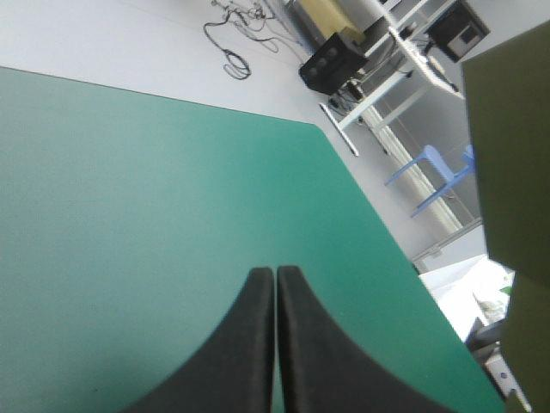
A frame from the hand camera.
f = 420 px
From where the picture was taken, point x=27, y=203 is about 36.8 cm away.
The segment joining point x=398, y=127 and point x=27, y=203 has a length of 502.7 cm.
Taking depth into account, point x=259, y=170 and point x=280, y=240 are 12.9 cm apart.
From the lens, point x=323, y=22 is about 500.3 cm away.
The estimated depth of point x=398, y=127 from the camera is 504.5 cm.
